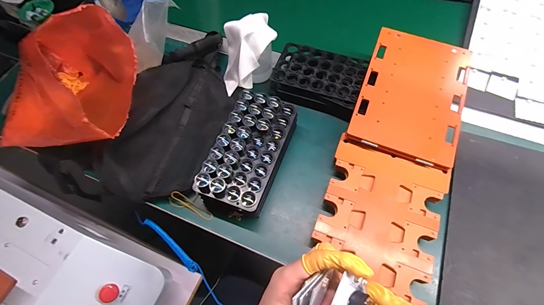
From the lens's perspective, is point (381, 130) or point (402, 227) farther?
point (381, 130)

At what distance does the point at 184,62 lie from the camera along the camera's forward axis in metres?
0.559

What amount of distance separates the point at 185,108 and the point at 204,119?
0.125 feet

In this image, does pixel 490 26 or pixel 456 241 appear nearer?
pixel 456 241

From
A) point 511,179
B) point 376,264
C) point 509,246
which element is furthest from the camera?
point 511,179

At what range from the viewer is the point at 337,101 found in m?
0.498

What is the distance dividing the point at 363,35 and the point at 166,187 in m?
0.654

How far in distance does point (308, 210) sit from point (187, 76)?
0.339 metres

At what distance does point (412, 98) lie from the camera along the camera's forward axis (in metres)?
0.467

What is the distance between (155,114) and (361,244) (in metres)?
0.404

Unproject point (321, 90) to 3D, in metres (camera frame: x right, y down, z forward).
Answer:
(0.087, -0.110, 0.504)

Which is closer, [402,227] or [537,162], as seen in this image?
[402,227]

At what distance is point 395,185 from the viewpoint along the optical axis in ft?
1.399

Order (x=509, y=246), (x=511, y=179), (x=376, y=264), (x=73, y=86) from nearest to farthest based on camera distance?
(x=376, y=264) → (x=509, y=246) → (x=511, y=179) → (x=73, y=86)

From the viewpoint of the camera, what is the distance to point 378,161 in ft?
1.461

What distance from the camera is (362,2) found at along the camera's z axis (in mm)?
761

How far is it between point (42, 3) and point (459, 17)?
90.8cm

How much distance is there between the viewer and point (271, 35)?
0.483 meters

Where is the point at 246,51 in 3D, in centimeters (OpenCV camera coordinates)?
(-4.4, -17.1, 48.4)

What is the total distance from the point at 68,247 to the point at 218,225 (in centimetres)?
24.7

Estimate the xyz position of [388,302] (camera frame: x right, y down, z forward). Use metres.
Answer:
(0.096, 0.125, 0.233)

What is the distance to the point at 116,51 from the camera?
594 millimetres

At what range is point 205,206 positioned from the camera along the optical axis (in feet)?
1.490
